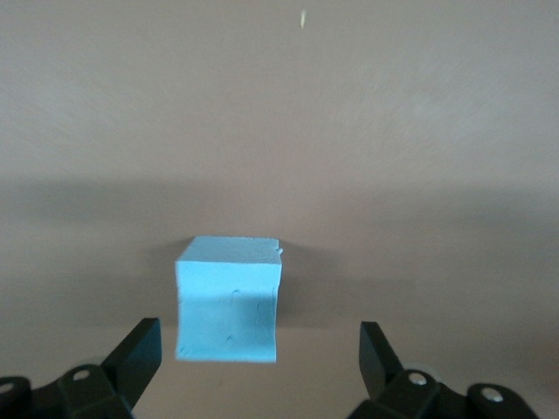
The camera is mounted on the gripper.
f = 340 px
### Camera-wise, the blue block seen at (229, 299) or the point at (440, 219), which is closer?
The blue block seen at (229, 299).

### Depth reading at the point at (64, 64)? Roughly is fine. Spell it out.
Nine inches.

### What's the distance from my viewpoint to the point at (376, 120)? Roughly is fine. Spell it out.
Nine inches.

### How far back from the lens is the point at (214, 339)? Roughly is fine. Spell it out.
Eight inches.

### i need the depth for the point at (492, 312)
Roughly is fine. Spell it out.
Ten inches.

